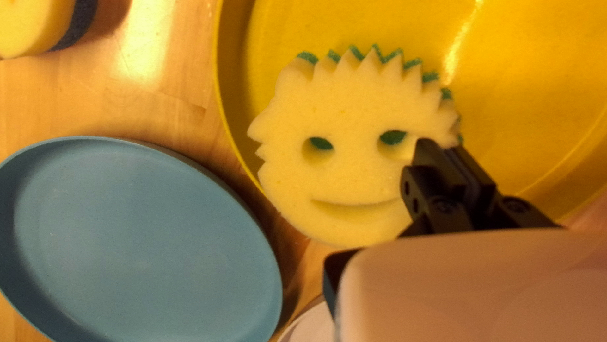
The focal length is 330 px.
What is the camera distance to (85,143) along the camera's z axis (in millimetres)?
236

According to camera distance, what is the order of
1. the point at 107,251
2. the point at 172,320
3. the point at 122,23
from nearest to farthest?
the point at 122,23 → the point at 107,251 → the point at 172,320

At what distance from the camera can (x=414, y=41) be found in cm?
19.6

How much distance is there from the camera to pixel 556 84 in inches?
7.80

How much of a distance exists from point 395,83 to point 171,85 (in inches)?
5.98

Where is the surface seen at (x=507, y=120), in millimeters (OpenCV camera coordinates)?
(130, -30, 210)

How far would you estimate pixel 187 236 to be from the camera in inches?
10.86

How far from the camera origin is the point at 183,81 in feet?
0.727

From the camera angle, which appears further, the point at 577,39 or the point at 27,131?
the point at 27,131

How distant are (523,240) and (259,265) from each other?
232 mm

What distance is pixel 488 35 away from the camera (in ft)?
0.626

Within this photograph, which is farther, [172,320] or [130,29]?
[172,320]

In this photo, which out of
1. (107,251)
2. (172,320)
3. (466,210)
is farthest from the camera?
(172,320)

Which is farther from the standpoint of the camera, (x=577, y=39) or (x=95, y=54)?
(x=95, y=54)

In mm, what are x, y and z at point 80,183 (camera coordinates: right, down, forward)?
(-174, 11, 265)

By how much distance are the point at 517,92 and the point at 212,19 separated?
190mm

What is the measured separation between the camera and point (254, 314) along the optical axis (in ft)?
1.005

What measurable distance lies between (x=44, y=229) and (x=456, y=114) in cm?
33.1

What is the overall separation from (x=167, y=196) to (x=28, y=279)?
0.176 metres

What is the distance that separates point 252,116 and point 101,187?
0.461 feet

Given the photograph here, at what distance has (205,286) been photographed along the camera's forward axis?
299 mm

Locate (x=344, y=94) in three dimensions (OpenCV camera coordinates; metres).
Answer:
(0.019, -0.032, 0.144)

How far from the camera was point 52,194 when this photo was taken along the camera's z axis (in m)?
0.272
